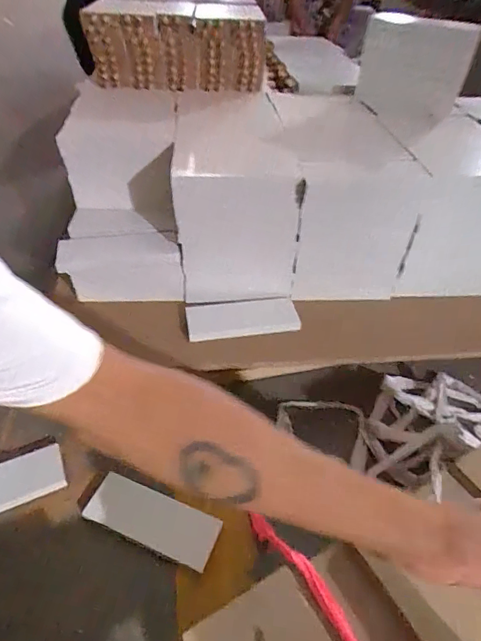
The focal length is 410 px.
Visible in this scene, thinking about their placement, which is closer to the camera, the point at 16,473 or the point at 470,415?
the point at 16,473

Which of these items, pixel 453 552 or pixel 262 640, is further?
pixel 262 640

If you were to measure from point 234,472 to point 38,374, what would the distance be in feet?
0.520

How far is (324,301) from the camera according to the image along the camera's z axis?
71.5cm

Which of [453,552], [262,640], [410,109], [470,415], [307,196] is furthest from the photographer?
[410,109]

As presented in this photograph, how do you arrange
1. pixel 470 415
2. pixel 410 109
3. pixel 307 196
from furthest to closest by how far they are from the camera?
pixel 410 109
pixel 470 415
pixel 307 196

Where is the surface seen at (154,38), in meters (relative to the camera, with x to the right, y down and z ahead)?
(-0.147, -0.481, 0.703)

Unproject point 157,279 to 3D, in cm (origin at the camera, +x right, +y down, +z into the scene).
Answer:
(-13.5, -6.7, 66.7)

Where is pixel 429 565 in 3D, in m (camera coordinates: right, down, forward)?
(0.146, 0.189, 0.317)

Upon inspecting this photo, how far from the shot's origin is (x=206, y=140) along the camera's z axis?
77.4 centimetres

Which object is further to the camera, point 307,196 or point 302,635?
point 307,196

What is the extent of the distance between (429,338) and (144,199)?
0.515 meters

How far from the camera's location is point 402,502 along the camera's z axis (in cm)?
30.4

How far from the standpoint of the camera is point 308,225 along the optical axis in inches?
24.10

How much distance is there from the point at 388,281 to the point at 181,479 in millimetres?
494

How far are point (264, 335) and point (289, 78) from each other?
0.557m

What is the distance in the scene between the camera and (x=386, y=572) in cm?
40.3

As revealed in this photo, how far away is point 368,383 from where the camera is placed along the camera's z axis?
729mm

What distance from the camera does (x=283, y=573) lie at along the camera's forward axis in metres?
0.397

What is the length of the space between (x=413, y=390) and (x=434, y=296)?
0.569 feet

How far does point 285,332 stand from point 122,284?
282mm

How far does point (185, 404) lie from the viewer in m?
0.320

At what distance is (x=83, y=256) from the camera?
0.666 m
